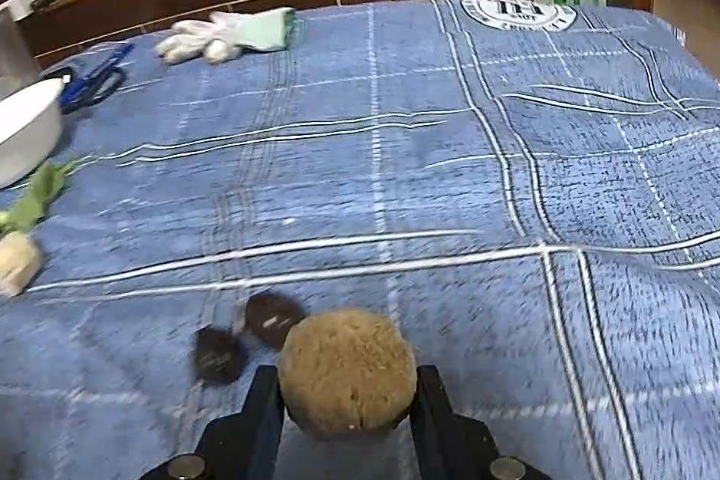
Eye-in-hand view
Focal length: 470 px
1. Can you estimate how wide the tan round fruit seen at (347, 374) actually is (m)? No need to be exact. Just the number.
0.03
